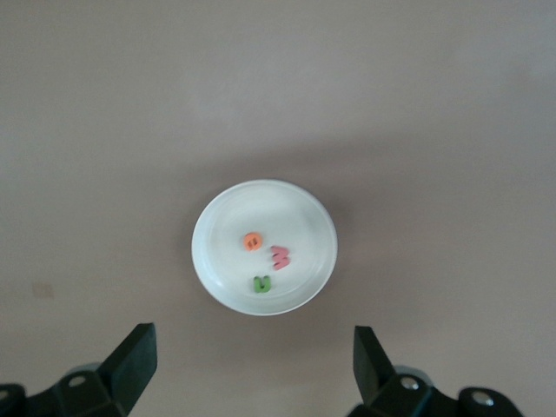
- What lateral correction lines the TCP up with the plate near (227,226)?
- Left by 6.1cm
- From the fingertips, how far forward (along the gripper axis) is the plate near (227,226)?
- 31.6cm
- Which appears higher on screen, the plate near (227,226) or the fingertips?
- The plate near (227,226)
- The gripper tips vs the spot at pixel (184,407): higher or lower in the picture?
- Higher
